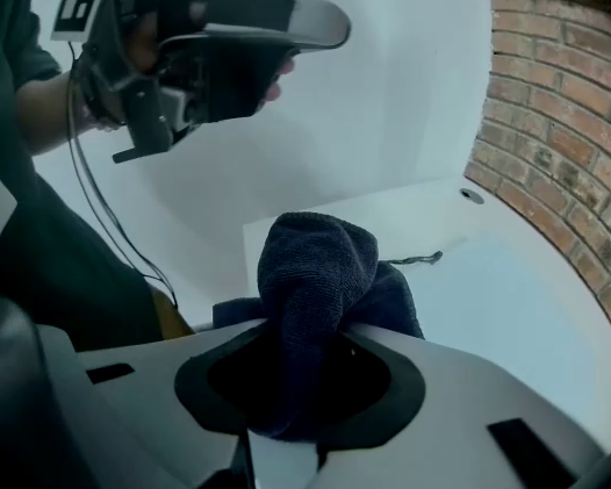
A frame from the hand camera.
**Which one is less deep in the scene, point (261, 175) or the can at pixel (444, 283)?**
No can in view, so I can't say.

**Does this frame include the dark blue cloth?**
yes

**How far apart, point to point, are point (288, 342) and point (448, 128)?**
Straight line: 20.1 inches.

**Please determine how far apart point (403, 208) and point (302, 247) are.**
The distance is about 12.4 inches.

